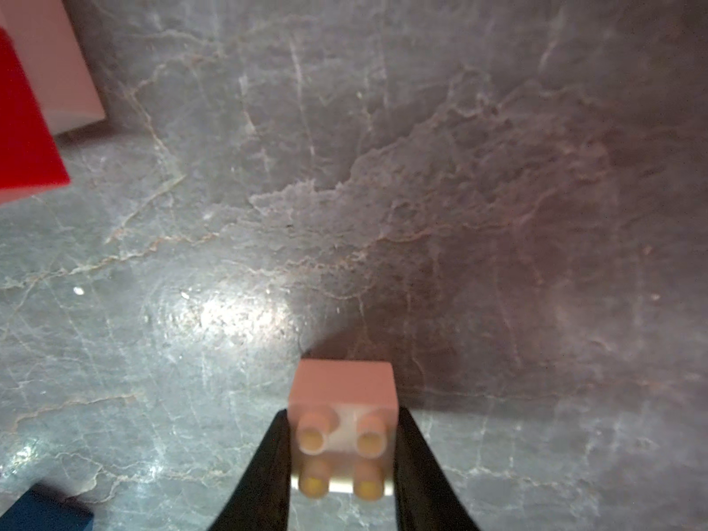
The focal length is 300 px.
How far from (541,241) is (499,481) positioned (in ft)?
0.284

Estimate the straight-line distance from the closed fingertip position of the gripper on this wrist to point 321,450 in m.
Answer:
0.013

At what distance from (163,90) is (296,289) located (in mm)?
65

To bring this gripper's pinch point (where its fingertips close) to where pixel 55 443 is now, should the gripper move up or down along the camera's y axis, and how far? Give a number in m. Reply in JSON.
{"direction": "down", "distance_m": 0.021}

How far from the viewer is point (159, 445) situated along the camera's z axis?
117mm

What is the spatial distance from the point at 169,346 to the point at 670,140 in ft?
0.524

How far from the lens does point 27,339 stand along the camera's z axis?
10.4 cm

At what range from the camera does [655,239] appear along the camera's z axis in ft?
0.292

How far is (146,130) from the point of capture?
0.082 metres

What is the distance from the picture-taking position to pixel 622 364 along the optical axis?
0.101m

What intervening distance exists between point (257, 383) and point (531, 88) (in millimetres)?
118

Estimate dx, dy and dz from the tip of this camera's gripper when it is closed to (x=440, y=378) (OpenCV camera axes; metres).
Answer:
(0.035, -0.014, 0.008)

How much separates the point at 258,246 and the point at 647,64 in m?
0.110

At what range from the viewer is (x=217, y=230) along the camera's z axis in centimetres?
9.0

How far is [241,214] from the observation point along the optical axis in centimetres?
8.9

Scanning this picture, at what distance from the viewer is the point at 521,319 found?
97 mm

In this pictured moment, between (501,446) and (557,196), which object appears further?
(501,446)

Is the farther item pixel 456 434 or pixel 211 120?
pixel 456 434

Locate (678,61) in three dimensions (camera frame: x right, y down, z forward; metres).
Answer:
(0.078, -0.046, 0.076)

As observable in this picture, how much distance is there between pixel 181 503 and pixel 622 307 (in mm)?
180

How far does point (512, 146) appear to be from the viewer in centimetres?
8.2

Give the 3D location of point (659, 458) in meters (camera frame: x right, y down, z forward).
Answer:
(0.105, 0.062, 0.111)

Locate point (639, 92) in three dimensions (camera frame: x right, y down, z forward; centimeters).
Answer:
(7.0, -4.0, 7.8)

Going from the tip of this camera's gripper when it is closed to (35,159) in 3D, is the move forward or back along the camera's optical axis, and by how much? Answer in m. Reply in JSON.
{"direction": "back", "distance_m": 0.035}

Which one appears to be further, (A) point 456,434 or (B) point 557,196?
(A) point 456,434
